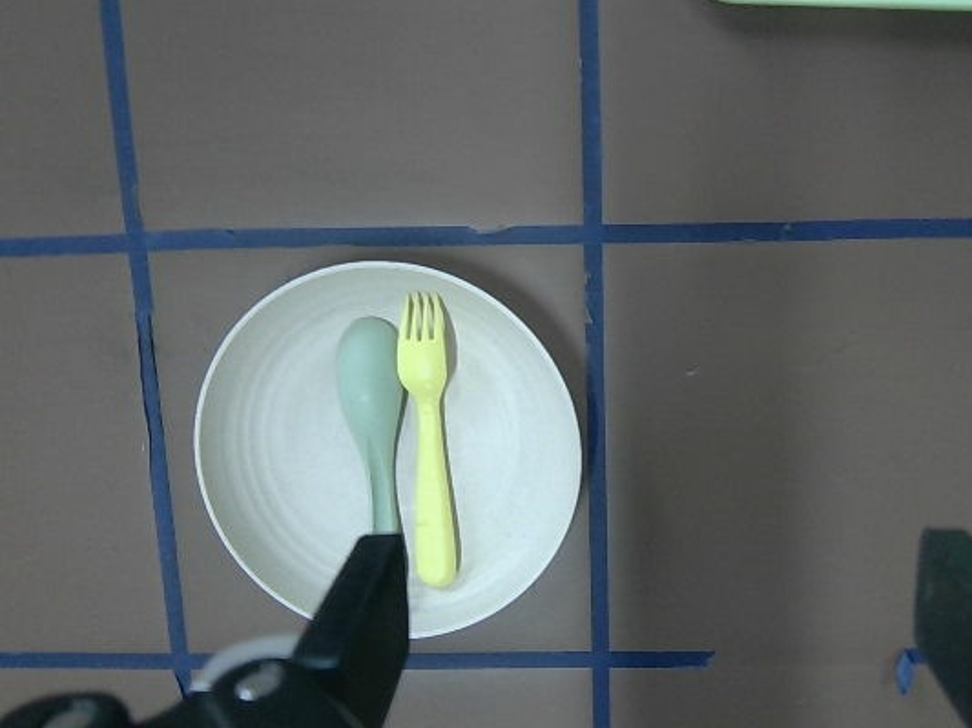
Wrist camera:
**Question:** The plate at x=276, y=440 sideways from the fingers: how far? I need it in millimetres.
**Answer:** left by 189

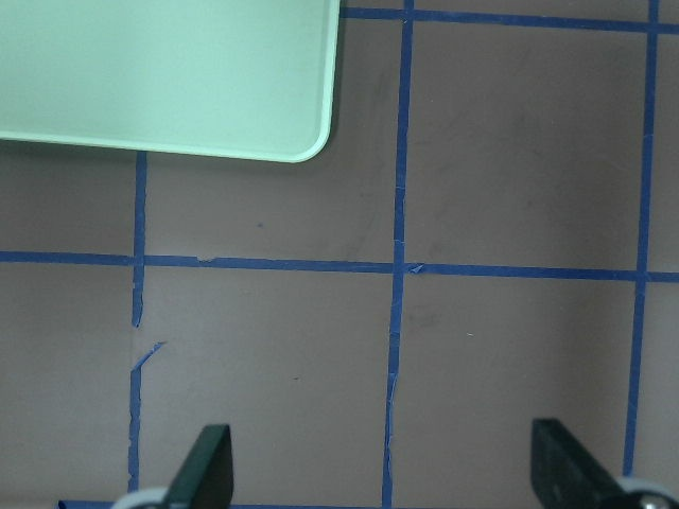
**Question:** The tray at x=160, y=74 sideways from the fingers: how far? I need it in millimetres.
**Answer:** left by 181

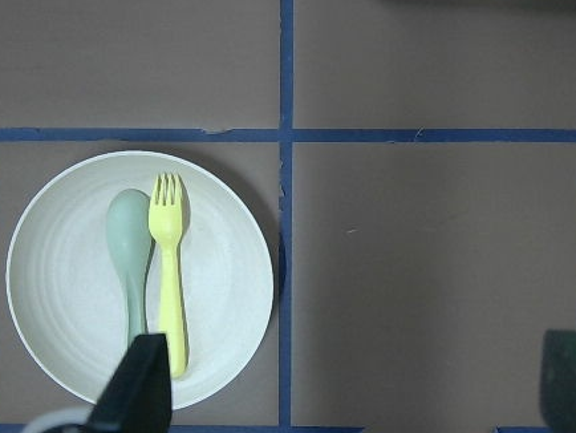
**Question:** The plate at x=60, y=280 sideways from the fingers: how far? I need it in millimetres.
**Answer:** left by 210

